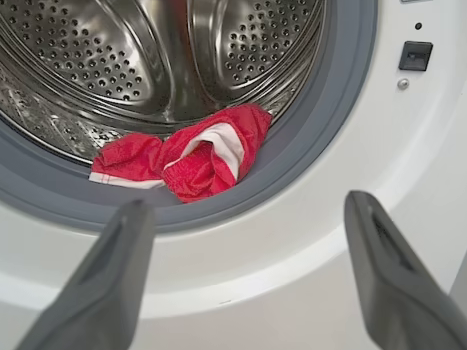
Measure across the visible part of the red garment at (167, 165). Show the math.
Actual size ~ 13.3 cm
Edge pixels: (104, 182), (262, 141)
Apparent size = sqrt((262 - 104)**2 + (182 - 141)**2) = 163 px
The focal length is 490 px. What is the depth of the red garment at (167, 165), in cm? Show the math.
Depth = focal length * actual size / apparent size = 490 * 13.3 / 163 = 40.0 cm
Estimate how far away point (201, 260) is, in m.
0.396
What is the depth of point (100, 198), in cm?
36.7
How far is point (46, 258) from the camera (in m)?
0.369
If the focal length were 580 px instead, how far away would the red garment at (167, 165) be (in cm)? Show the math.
Depth = focal length * actual size / apparent size = 580 * 13.3 / 163 = 47.3 cm
